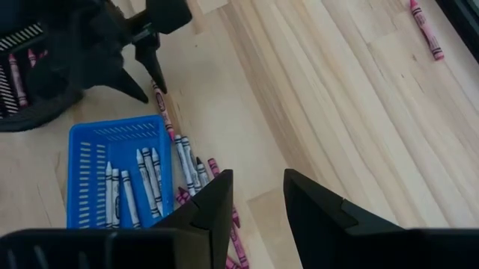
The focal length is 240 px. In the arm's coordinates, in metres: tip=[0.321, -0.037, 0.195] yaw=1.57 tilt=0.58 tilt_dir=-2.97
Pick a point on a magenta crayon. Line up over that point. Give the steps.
Magenta crayon: pixel (16, 73)
Going straight down, the gripper lands at: (263, 184)
Offset right in the picture: about -0.363 m
Offset up in the picture: about 0.160 m
Picture right, in the arm's axes = (cos(yaw), sin(yaw)) = (cos(1.57), sin(1.57)) = (0.001, 1.000)
Picture up, in the arm's axes = (-sin(yaw), cos(yaw)) = (-1.000, 0.001)
Move = offset right * picture right + offset up * picture up = -0.363 * (0.001, 1.000) + 0.160 * (-1.000, 0.001) = (-0.160, -0.363) m
New position = tip + move = (0.321, -0.037) + (-0.160, -0.363) = (0.161, -0.400) m
Distance to move = sqrt((-0.160)^2 + (-0.363)^2) = 0.397 m
Lined up already (within 0.02 m)? 0.397 >= 0.02, so no
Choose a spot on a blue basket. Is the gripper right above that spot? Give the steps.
Blue basket: pixel (105, 141)
Going straight down, the gripper lands at: (263, 184)
Offset right in the picture: about -0.205 m
Offset up in the picture: about 0.054 m
Picture right, in the arm's axes = (cos(yaw), sin(yaw)) = (cos(1.57), sin(1.57)) = (0.001, 1.000)
Picture up, in the arm's axes = (-sin(yaw), cos(yaw)) = (-1.000, 0.001)
Move = offset right * picture right + offset up * picture up = -0.205 * (0.001, 1.000) + 0.054 * (-1.000, 0.001) = (-0.054, -0.205) m
New position = tip + move = (0.321, -0.037) + (-0.054, -0.205) = (0.267, -0.242) m
Distance to move = sqrt((-0.054)^2 + (-0.205)^2) = 0.212 m
Lined up (within 0.02 m)? 0.212 >= 0.02, so no
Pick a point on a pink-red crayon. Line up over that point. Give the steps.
Pink-red crayon: pixel (435, 48)
Going straight down, the gripper lands at: (263, 184)
Offset right in the picture: about 0.225 m
Offset up in the picture: about 0.173 m
Picture right, in the arm's axes = (cos(yaw), sin(yaw)) = (cos(1.57), sin(1.57)) = (0.001, 1.000)
Picture up, in the arm's axes = (-sin(yaw), cos(yaw)) = (-1.000, 0.001)
Move = offset right * picture right + offset up * picture up = 0.225 * (0.001, 1.000) + 0.173 * (-1.000, 0.001) = (-0.173, 0.225) m
New position = tip + move = (0.321, -0.037) + (-0.173, 0.225) = (0.148, 0.188) m
Distance to move = sqrt((-0.173)^2 + 0.225^2) = 0.284 m
Lined up already (within 0.02 m)? 0.284 >= 0.02, so no
